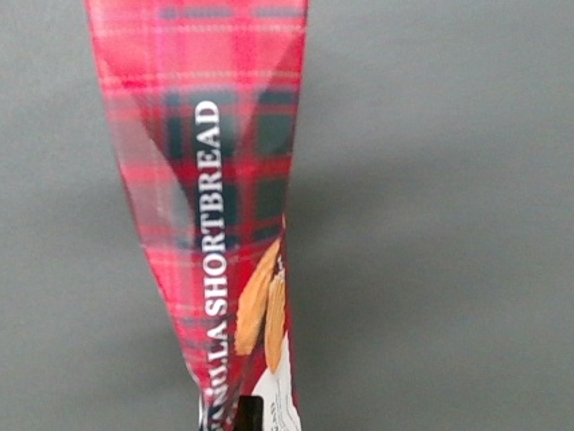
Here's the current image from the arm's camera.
farther target (the spot at (149, 165), the spot at (66, 63)):
the spot at (66, 63)
Euclidean distance the spot at (66, 63) to the spot at (149, 165):
6 inches
estimated depth of the spot at (149, 418):
11 inches
the spot at (62, 428) distance from viewpoint:
10 inches
Distance (the spot at (497, 133), the spot at (149, 418)):
9 inches
camera-to-spot at (497, 133) distance:
10 inches
viewer distance to the spot at (359, 279):
10 inches
the spot at (384, 218) depth (from camera):
10 inches
